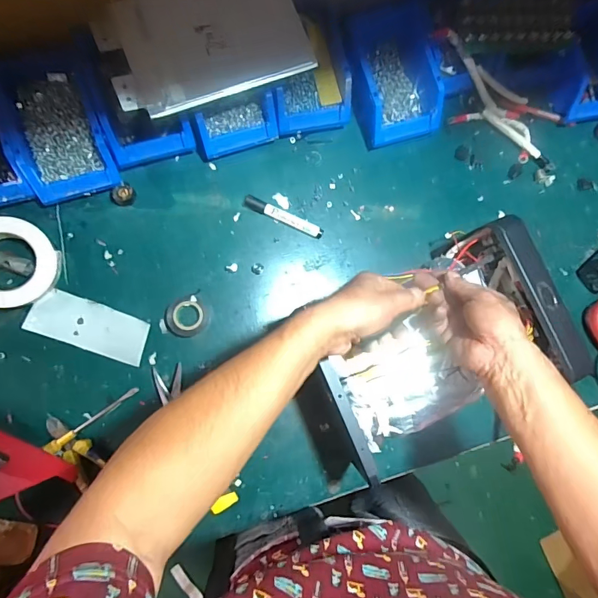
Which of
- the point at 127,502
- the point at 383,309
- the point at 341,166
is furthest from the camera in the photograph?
the point at 341,166

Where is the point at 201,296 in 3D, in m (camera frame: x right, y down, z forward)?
(-0.145, -0.004, 0.617)

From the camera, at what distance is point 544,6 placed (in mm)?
620

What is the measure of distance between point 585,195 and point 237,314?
2.023 ft

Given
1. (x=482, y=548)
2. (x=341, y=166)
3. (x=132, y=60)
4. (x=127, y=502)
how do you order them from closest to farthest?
(x=127, y=502), (x=132, y=60), (x=341, y=166), (x=482, y=548)

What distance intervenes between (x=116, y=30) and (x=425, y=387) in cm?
59.2

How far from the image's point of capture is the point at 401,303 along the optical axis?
44.5 centimetres

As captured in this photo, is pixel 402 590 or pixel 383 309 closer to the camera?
pixel 402 590

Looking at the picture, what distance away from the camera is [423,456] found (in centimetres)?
63.1

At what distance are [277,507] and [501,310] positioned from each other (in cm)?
41.1

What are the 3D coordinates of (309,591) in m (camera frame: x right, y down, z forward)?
(0.007, 0.200, 0.288)

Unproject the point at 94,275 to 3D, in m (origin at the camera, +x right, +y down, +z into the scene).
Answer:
(-0.302, -0.034, 0.612)

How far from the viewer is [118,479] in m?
0.280

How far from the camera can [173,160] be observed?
638 mm

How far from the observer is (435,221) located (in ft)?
2.248

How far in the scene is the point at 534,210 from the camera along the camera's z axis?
27.60 inches

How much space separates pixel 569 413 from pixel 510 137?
1.670ft

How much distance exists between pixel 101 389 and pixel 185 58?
0.461m

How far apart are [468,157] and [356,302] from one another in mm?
431

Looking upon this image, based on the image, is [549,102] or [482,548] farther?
[482,548]

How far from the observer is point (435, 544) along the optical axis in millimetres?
420

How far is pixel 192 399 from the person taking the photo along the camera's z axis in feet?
1.063

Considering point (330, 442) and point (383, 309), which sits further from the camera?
point (330, 442)
